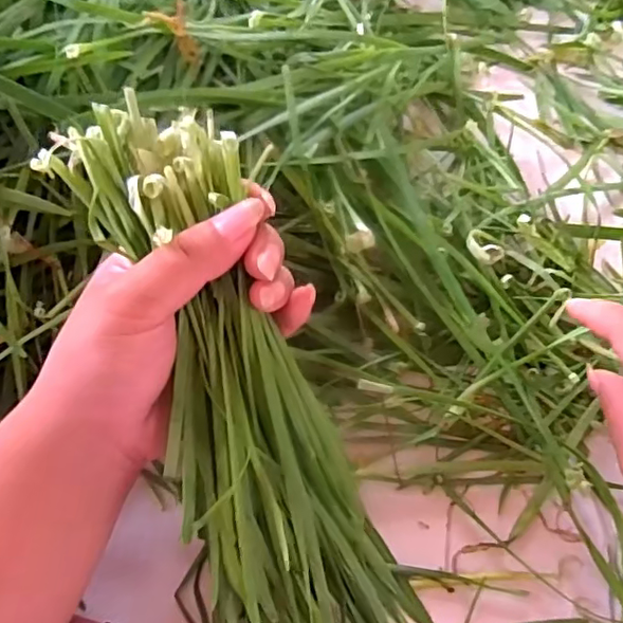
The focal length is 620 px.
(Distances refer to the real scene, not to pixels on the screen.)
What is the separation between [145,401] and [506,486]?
20.9cm

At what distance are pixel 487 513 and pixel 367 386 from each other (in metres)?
0.10

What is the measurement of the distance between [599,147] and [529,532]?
292mm

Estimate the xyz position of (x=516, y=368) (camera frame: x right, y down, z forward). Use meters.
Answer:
(0.119, 0.036, 0.353)

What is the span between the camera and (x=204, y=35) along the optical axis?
37.7 cm

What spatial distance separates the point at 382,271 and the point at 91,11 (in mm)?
212

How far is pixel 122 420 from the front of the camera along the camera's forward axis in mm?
253

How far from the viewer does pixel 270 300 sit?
0.797 ft

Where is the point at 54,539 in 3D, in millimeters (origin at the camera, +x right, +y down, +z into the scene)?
(-106, 97, 251)

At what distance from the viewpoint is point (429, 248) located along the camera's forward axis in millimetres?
374

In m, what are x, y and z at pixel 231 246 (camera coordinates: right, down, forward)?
(-0.030, -0.022, 0.241)

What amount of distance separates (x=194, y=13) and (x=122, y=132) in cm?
18.4

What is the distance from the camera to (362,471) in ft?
1.10

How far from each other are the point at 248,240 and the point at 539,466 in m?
0.22

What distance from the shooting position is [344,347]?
360 millimetres

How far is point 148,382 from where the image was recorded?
0.25 metres

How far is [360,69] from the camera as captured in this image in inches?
16.57

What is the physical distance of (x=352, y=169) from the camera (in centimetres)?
38.3
